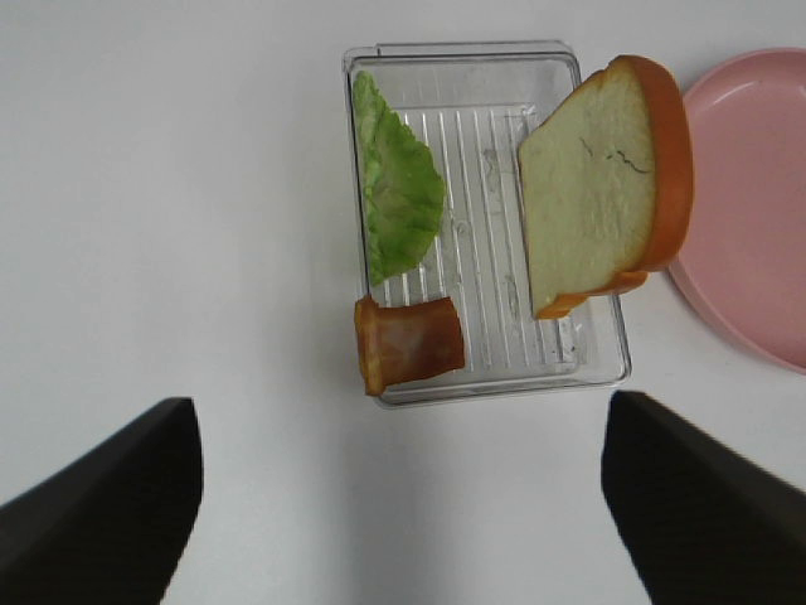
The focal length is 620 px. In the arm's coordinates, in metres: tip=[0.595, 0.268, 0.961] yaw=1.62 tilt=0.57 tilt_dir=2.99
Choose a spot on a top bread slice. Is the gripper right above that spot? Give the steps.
Top bread slice: at (606, 164)
Spot straight below the gripper: (337, 411)
Offset right in the picture ~ 0.114 m
Offset up in the picture ~ 0.114 m
Picture right, in the arm's axes = (cos(yaw), sin(yaw)) = (cos(1.62), sin(1.62)) = (-0.049, 0.999)
Picture up, in the arm's axes = (-sin(yaw), cos(yaw)) = (-0.999, -0.049)
Move = offset right * picture right + offset up * picture up = 0.114 * (-0.049, 0.999) + 0.114 * (-0.999, -0.049) = (-0.119, 0.108) m
Goal = tip + move = (0.595, 0.268) + (-0.119, 0.108) = (0.476, 0.376) m
Distance to move = sqrt((-0.119)**2 + 0.108**2) = 0.161 m
Lined up (within 0.02 m)? 0.161 >= 0.02, so no
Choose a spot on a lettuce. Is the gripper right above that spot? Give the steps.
Lettuce: at (401, 183)
Spot straight below the gripper: (337, 411)
Offset right in the picture ~ 0.034 m
Offset up in the picture ~ 0.134 m
Picture right, in the arm's axes = (cos(yaw), sin(yaw)) = (cos(1.62), sin(1.62)) = (-0.049, 0.999)
Picture up, in the arm's axes = (-sin(yaw), cos(yaw)) = (-0.999, -0.049)
Move = offset right * picture right + offset up * picture up = 0.034 * (-0.049, 0.999) + 0.134 * (-0.999, -0.049) = (-0.136, 0.027) m
Goal = tip + move = (0.595, 0.268) + (-0.136, 0.027) = (0.459, 0.295) m
Distance to move = sqrt((-0.136)**2 + 0.027**2) = 0.139 m
Lined up (within 0.02 m)? 0.139 >= 0.02, so no
